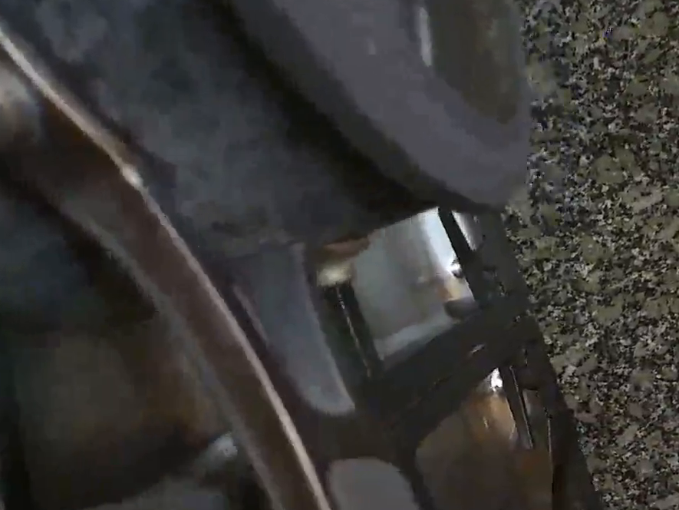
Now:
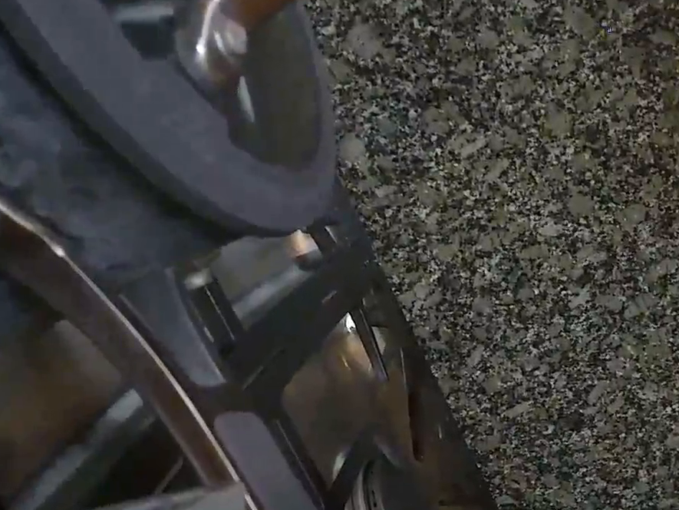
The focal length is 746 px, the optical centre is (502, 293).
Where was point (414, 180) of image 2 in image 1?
[579, 233]
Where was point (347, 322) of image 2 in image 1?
[494, 379]
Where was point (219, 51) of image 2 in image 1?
out of view
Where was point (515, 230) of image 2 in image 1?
out of view
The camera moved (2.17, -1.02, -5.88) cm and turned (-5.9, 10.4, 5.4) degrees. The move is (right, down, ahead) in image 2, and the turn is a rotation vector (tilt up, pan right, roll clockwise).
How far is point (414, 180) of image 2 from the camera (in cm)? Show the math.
Same point in image 1: (579, 233)
Lens distortion: small
With the camera's turn undone = (579, 233) rotated by (5.9, -10.4, -5.4) degrees = (434, 154)
Parallax in y = 154 − 180 = -26 px
Pixels from centre = 154 − 293 = -139 px
Depth = (focal length × move down − pixels from centre × move ahead) / parallax = (746 × (-1.02) − (-139) × (-5.88)) / (-26) = (-760.92 − 817.32) / (-26) = -1578.24 / (-26) = 60.7 cm
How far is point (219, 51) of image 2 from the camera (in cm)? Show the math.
Same point in image 1: out of view, so can't triangulate
Depth by eye ≈ 14.3 cm
